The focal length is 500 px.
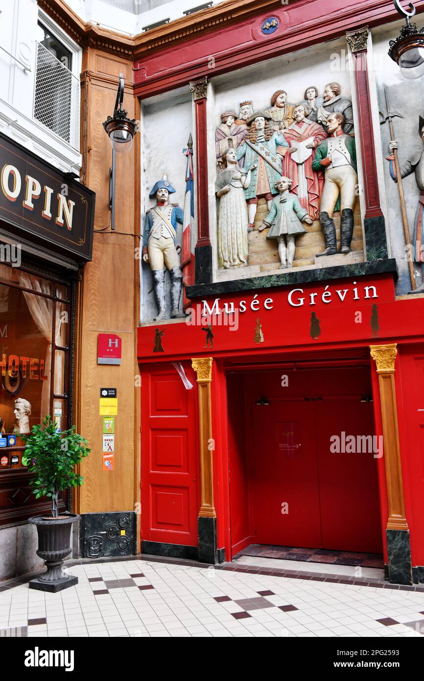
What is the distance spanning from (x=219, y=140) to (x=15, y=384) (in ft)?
13.6

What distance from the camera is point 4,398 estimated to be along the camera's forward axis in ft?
18.2

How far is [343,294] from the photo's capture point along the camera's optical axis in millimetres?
5562

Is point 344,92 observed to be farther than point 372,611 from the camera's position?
Yes

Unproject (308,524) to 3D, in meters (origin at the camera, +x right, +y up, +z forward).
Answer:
(1.27, -2.42, 6.51)

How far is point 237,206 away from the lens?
651cm

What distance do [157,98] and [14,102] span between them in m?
2.28

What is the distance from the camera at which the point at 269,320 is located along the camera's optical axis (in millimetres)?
5906

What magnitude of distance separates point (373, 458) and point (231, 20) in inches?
239

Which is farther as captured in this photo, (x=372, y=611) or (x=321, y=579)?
(x=321, y=579)

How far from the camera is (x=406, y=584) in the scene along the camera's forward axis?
4930 mm

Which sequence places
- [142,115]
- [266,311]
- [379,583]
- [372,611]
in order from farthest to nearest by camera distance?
1. [142,115]
2. [266,311]
3. [379,583]
4. [372,611]

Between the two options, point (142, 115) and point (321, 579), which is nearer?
point (321, 579)

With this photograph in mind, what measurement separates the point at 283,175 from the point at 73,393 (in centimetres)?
387

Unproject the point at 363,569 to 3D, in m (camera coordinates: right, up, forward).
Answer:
(1.68, -2.54, 5.51)

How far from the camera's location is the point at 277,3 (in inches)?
253

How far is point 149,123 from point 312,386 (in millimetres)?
4562

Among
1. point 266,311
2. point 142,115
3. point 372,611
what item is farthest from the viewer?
point 142,115

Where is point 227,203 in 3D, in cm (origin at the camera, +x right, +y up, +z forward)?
(21, 182, 658)

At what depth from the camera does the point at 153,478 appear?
6504 mm

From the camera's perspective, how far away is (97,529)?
6.19 meters

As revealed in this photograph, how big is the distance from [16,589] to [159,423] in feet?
8.10
